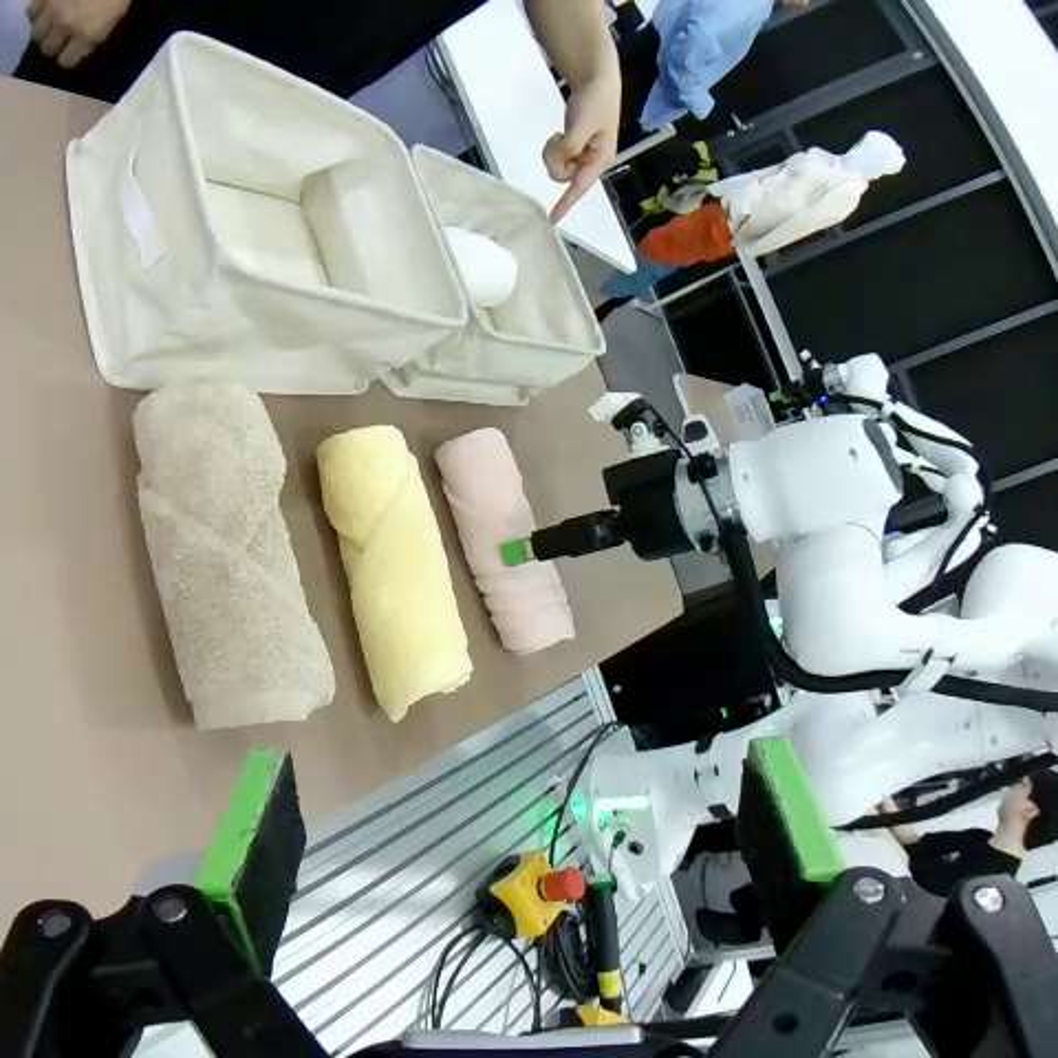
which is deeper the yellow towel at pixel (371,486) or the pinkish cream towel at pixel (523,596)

the pinkish cream towel

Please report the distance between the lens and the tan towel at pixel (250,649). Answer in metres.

0.422 m

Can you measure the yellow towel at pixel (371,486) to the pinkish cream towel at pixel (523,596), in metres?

0.218 m

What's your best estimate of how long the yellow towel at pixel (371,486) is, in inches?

8.0 in

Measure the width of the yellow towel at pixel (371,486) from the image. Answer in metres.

0.074 m

